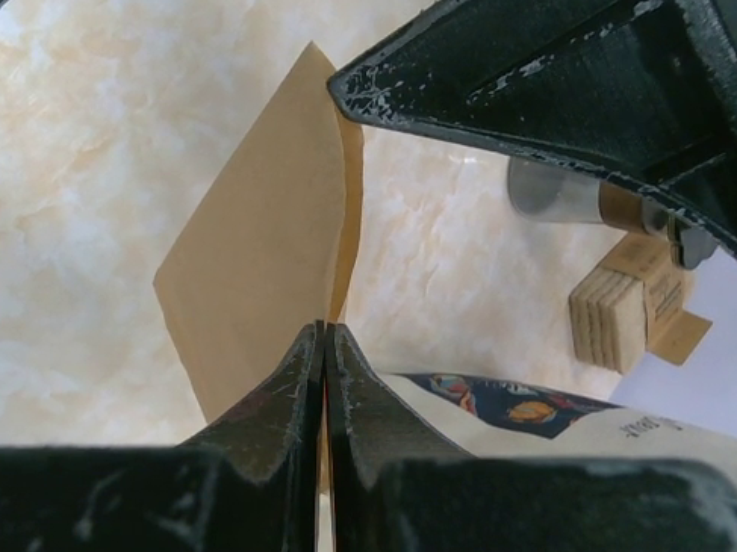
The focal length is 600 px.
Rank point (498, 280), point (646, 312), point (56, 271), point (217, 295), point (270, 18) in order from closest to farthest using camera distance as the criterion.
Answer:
1. point (217, 295)
2. point (56, 271)
3. point (270, 18)
4. point (498, 280)
5. point (646, 312)

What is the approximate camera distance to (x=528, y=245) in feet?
1.722

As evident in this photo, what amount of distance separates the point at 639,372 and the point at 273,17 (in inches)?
25.08

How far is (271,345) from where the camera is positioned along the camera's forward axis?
18.3 centimetres

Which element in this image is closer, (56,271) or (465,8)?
(465,8)

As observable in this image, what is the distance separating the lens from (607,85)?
137 millimetres

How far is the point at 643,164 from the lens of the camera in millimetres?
143

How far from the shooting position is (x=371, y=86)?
0.487 ft

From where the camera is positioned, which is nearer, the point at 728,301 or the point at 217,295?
the point at 217,295

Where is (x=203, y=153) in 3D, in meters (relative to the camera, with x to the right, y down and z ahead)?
(-0.086, -0.064, 0.303)

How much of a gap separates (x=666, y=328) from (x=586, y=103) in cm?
58.4

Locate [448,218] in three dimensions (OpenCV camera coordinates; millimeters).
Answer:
(59, -43, 445)

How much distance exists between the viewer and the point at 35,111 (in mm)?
246

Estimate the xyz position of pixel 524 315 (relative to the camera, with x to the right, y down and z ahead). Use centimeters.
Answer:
(14.3, 3.6, 55.5)

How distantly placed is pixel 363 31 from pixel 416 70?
0.223 metres

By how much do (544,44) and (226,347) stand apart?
5.19 inches

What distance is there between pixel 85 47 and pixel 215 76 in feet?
0.210

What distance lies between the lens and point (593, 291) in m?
0.591

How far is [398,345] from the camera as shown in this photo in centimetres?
45.0

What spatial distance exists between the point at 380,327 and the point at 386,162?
11.9cm

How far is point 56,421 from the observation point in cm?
29.3

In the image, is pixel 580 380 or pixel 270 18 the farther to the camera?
pixel 580 380

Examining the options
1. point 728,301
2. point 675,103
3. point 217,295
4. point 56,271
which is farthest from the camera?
point 728,301
